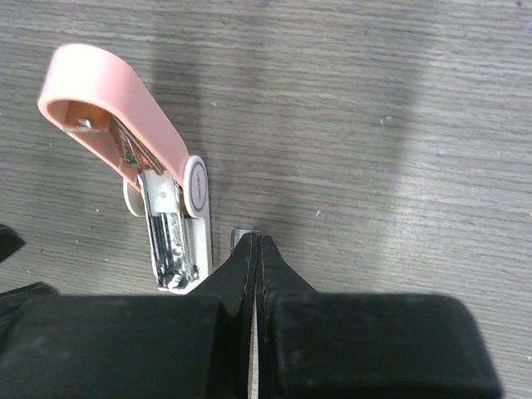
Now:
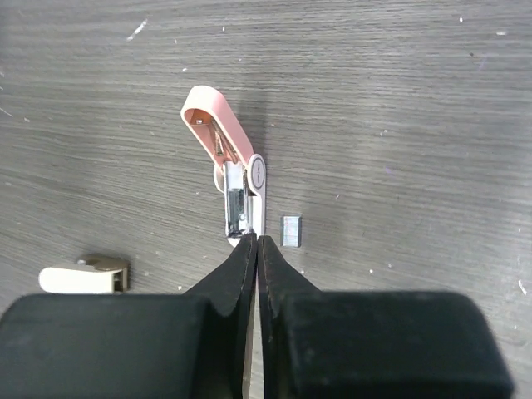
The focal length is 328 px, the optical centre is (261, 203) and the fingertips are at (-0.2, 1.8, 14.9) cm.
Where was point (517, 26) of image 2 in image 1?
out of view
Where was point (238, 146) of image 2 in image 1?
[162, 151]
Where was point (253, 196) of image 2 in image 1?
[194, 220]
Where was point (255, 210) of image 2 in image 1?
[198, 240]
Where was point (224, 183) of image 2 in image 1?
[143, 204]
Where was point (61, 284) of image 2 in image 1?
out of view
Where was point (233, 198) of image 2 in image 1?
[160, 224]
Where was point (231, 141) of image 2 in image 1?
[149, 146]
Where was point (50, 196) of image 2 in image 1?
out of view
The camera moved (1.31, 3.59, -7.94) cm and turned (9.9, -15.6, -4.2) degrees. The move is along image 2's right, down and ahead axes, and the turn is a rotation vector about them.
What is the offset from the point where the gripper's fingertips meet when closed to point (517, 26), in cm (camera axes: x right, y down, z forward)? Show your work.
In image 1: out of view, so can't triangulate
Depth ≈ 17.0 cm
Right of the camera ≈ 13.4 cm
Down from the camera ≈ -9.3 cm
Offset = (right, down, depth) − fingertips = (13.4, -9.3, 17.0) − (-0.2, 1.8, 14.9) = (13.6, -11.1, 2.1) cm
Would the fingertips close on that exact spot? no
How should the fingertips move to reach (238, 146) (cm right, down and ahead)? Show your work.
In image 1: (162, 151)
Lens distortion: small
Without the rotation = (162, 151) rotated by (-9.9, 15.6, 4.2) degrees = (257, 206)
Parallax in y = 206 − 146 = 60 px
Pixels from centre = 206 − 203 = 3 px
Depth = (focal length × move down − pixels from centre × move ahead) / parallax = (328 × 3.59 − 3 × (-7.94)) / 60 = (1177.52 − (-23.82)) / 60 = 1201.34 / 60 = 20.0 cm
Right of the camera = (x − centre x) × depth / focal length = (238 − 261) × 20.0 / 328 = -1.4 cm
Down from the camera = (y − centre y) × depth / focal length = (146 − 203) × 20.0 / 328 = -3.5 cm
Offset = (right, down, depth) − fingertips = (-1.4, -3.5, 20.0) − (-0.2, 1.8, 14.9) = (-1.2, -5.3, 5.1) cm
Would the fingertips close on that exact spot? no
